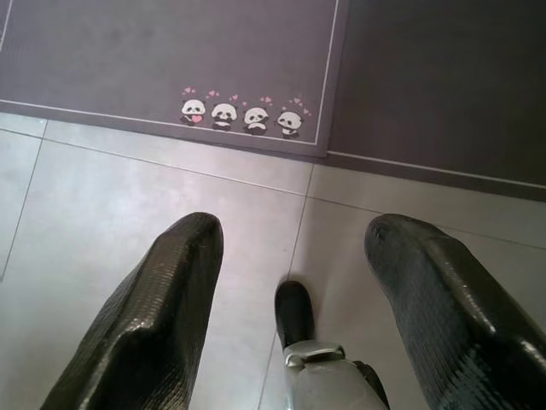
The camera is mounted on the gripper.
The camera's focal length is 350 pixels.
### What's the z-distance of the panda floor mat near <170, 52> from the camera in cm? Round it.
70

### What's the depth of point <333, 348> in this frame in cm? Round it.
37

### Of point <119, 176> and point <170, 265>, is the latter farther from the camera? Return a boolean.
false

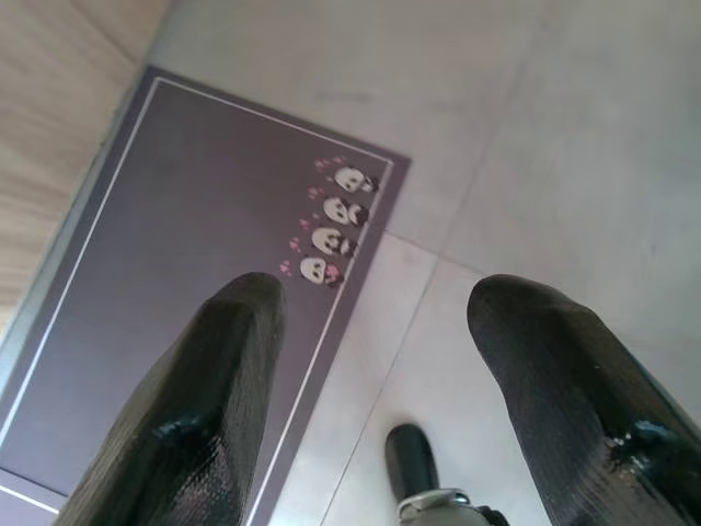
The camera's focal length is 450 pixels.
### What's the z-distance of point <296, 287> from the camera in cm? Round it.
68

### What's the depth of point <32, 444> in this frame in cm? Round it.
70

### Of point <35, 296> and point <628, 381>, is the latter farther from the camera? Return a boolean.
false

